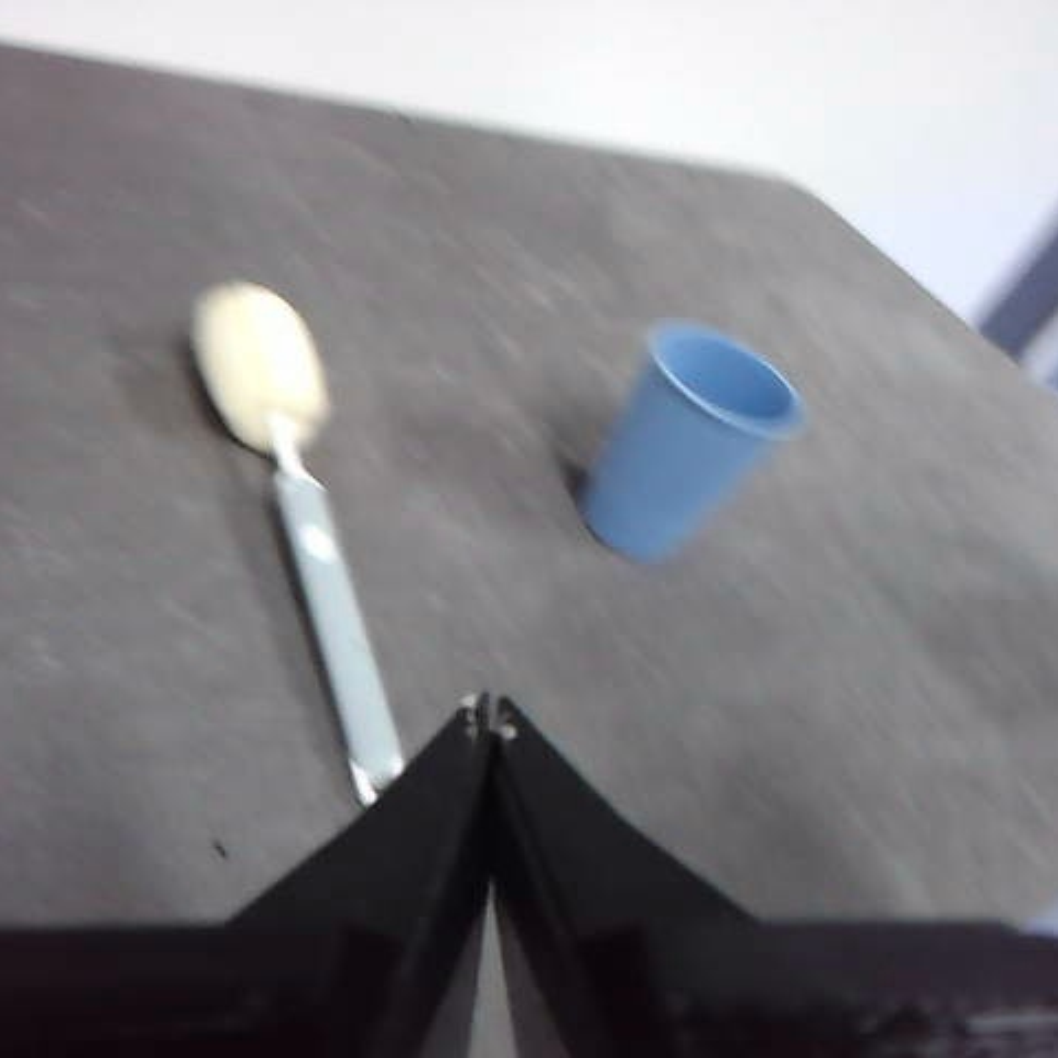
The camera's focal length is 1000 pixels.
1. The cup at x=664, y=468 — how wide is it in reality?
7.1 centimeters
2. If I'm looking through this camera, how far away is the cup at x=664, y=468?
49.7 centimeters
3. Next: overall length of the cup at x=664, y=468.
12.4 centimeters
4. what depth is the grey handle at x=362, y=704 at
38.6 centimeters
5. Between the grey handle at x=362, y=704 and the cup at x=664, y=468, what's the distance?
20.1 centimeters
